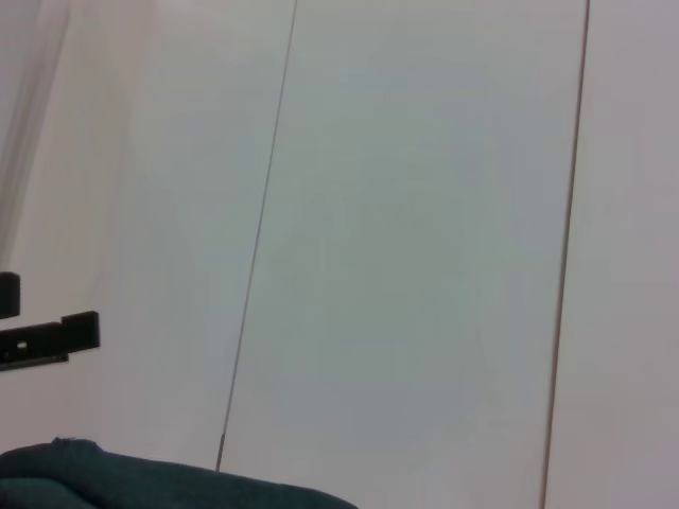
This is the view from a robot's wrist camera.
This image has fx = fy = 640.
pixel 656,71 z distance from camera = 47.6 centimeters
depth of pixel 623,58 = 49.4 centimeters
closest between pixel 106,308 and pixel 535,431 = Pixel 535,431
